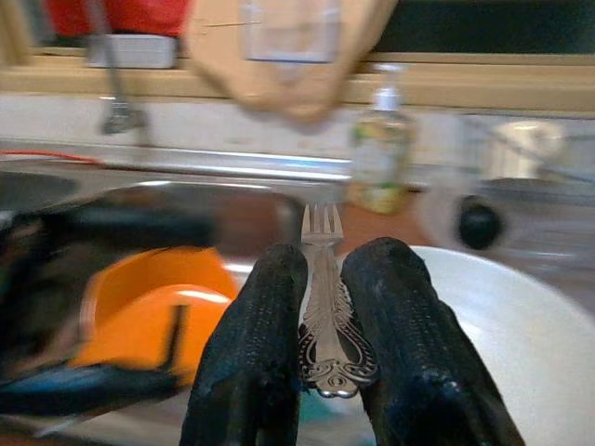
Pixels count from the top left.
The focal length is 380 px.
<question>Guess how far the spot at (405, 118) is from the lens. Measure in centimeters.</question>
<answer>about 47.3 cm</answer>
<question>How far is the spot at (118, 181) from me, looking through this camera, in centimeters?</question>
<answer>about 61.8 cm</answer>
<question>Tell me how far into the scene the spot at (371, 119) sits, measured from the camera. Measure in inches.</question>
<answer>about 18.8 in</answer>
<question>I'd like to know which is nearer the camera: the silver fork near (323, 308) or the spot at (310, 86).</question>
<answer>the silver fork near (323, 308)</answer>
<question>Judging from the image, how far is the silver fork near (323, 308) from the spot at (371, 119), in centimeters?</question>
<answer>about 42.6 cm</answer>
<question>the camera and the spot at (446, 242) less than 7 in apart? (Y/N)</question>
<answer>N</answer>
